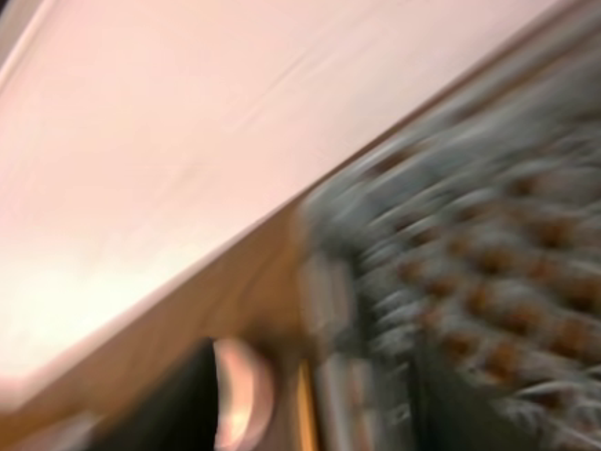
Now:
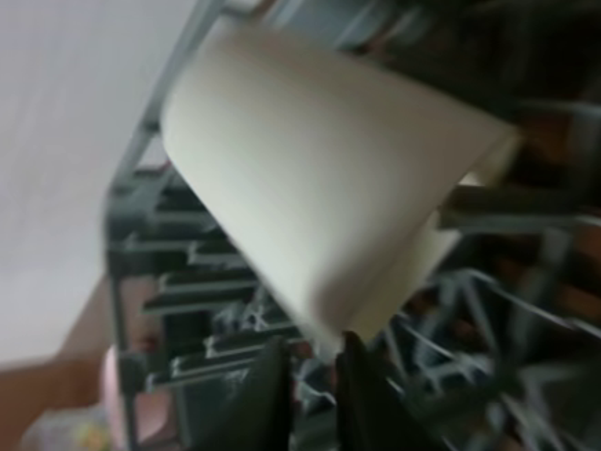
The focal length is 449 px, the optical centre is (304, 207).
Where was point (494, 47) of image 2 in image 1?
out of view
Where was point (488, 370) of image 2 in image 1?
out of view
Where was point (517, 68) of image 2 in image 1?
out of view
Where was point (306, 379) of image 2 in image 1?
[537, 347]
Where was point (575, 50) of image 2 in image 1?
out of view
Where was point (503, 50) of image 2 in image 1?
out of view
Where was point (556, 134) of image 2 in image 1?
out of view
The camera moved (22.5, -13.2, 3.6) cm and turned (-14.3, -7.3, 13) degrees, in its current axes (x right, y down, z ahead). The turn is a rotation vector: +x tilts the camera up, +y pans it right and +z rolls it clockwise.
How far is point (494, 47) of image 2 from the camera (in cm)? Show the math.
In image 1: out of view, so can't triangulate
Estimated depth ≈ 19.5 cm
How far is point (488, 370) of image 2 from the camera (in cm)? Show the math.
In image 1: out of view, so can't triangulate
Estimated depth ≈ 18.8 cm
